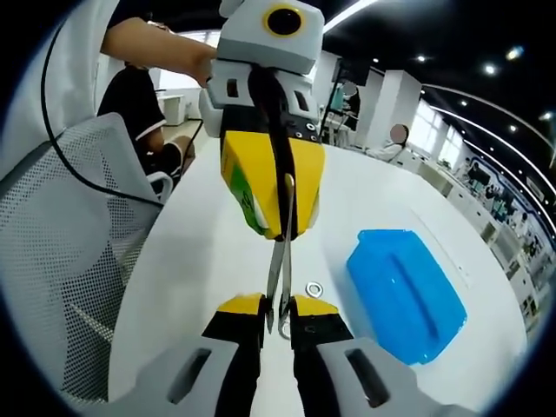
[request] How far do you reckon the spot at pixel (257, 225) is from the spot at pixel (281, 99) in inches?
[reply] 3.4 inches
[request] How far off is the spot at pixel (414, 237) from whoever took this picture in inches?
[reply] 8.6 inches
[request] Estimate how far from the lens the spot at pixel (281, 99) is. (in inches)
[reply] 4.1 inches
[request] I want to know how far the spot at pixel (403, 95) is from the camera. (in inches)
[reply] 105.7 inches
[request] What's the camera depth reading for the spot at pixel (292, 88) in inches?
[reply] 4.4 inches
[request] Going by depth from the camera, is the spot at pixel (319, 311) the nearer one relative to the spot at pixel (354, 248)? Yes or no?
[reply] yes
